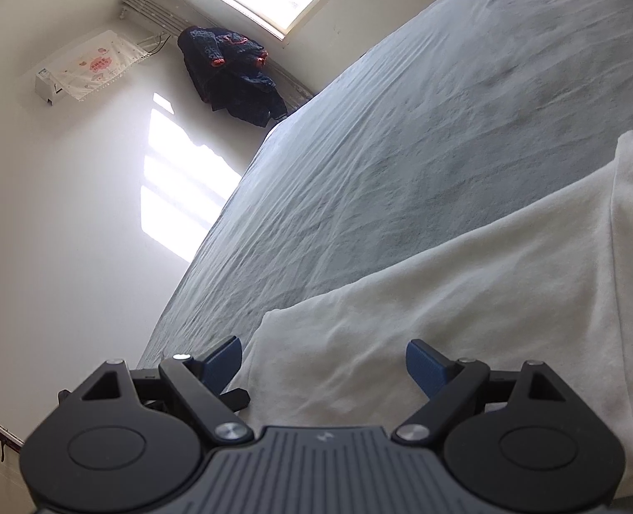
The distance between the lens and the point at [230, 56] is 2.00 meters.
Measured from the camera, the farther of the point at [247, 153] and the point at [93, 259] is the point at [247, 153].
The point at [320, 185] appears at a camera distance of 0.52 meters.
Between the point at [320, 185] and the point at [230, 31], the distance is 2.43 meters.
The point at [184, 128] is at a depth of 2.12 meters.
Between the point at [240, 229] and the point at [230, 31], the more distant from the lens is the point at [230, 31].
